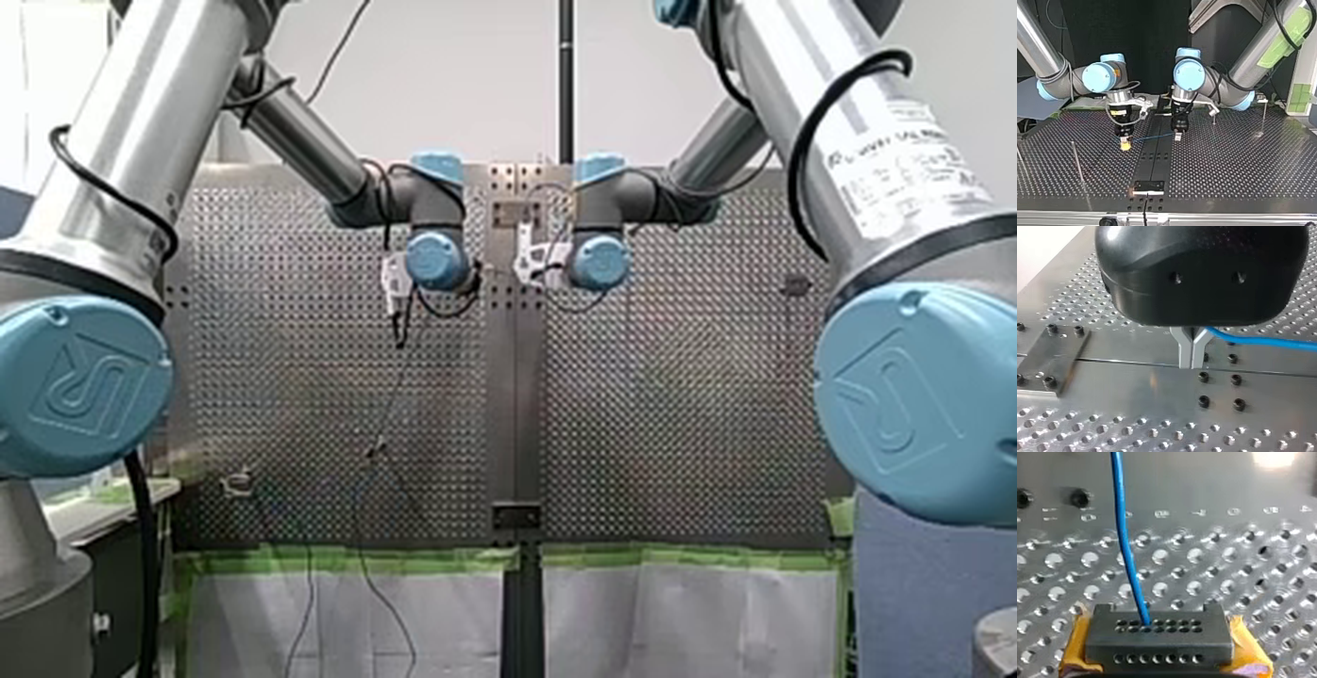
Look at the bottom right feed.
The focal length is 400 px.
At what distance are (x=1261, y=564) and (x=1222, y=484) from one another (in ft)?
0.171

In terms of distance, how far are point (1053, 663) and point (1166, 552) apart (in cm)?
9.8

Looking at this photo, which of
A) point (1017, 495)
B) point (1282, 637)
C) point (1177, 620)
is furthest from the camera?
point (1282, 637)

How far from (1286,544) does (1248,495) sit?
0.122 feet

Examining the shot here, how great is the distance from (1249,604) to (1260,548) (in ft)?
0.116

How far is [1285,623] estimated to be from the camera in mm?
250

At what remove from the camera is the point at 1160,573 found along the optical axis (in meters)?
0.232

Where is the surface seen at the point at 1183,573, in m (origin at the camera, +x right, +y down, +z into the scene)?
(0.010, 0.005, 0.234)

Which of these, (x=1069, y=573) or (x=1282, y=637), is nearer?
(x=1069, y=573)

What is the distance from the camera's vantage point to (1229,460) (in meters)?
0.215

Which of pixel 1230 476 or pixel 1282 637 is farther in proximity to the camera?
pixel 1282 637

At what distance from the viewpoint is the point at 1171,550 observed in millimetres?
228

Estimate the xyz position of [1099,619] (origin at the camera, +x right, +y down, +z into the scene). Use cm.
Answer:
(-2.0, 1.6, 11.9)

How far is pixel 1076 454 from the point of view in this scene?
206 mm

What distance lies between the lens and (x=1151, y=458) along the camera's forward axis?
0.690ft

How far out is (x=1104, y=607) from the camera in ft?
0.413

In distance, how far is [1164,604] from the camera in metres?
0.238

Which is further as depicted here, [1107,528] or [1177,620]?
[1107,528]

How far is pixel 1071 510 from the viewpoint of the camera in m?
0.215

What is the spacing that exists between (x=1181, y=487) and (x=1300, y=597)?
99 mm

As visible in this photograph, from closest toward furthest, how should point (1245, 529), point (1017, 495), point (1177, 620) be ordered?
point (1177, 620)
point (1017, 495)
point (1245, 529)

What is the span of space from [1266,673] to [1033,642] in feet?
0.538

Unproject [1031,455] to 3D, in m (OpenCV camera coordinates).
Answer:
(-0.069, -0.055, 0.203)
